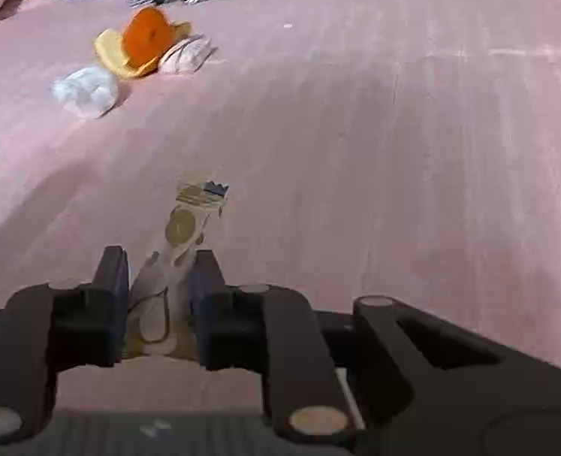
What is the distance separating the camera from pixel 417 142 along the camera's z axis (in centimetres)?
28.2

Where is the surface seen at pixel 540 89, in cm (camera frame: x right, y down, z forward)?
(16.3, -7.6, 31.0)

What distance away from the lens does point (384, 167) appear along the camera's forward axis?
0.880 feet

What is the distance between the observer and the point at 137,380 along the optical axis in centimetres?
18.3

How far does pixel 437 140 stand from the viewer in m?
0.281

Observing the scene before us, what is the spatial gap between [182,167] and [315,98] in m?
0.098

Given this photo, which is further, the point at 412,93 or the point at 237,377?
the point at 412,93

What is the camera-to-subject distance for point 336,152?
282 mm

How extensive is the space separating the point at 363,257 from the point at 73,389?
0.119 m

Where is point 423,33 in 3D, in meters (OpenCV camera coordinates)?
(0.114, -0.142, 0.399)

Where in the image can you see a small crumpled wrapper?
(187, 234)

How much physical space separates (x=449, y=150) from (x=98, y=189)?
0.595 feet

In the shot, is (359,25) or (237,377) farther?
(359,25)

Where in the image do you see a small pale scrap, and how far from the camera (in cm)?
[187, 58], 38.6 cm

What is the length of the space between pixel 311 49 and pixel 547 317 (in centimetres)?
27.9

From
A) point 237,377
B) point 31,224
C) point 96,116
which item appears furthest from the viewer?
point 96,116

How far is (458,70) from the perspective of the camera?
34.0 cm

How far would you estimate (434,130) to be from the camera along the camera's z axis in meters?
0.288

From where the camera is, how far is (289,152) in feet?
0.949

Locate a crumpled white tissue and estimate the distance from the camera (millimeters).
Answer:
(89, 92), 339 millimeters
